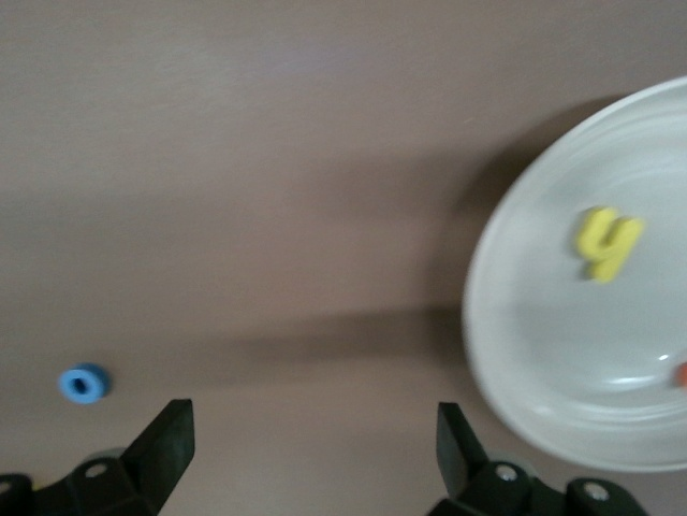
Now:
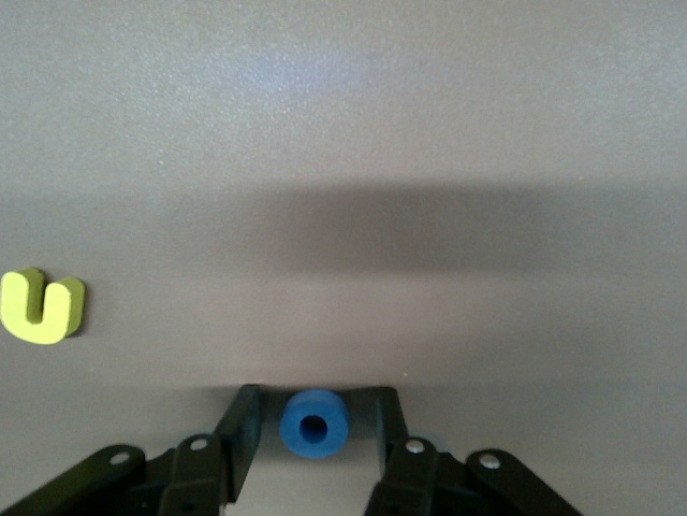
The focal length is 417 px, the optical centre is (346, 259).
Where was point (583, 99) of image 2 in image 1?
[183, 185]
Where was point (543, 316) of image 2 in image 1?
[201, 312]
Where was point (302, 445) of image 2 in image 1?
[75, 396]
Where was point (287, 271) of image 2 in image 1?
[46, 294]
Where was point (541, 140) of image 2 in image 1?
[166, 210]
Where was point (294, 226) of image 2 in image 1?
[43, 269]
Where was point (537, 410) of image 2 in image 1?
[216, 369]
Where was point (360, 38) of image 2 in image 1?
[48, 162]
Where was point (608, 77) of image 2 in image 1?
[193, 172]
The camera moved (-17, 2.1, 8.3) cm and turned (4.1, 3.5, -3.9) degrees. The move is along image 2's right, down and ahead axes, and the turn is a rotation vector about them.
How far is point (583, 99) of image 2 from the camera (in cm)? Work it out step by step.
Same point in image 1: (183, 185)
Lens distortion: small
Corrected for the turn = (183, 185) rotated by (-4.1, -3.5, 3.9) degrees = (159, 202)
Disparity in x = 159 - 583 = -424 px
Pixels from centre = 159 - 346 = -187 px
Depth = (focal length * move right - pixels from centre * move ahead) / disparity = (417 * (-17) - (-187) * 8.3) / (-424) = (-7089 - (-1552.1)) / (-424) = -5536.9 / (-424) = 13.1 cm
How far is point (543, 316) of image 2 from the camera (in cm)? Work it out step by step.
Same point in image 1: (201, 312)
Lens distortion: small
Corrected for the turn = (201, 312) rotated by (-4.1, -3.5, 3.9) degrees = (166, 333)
Disparity in x = 166 - 543 = -377 px
Pixels from centre = 166 - 346 = -180 px
Depth = (focal length * move right - pixels from centre * move ahead) / disparity = (417 * (-17) - (-180) * 8.3) / (-377) = (-7089 - (-1494)) / (-377) = -5595 / (-377) = 14.8 cm
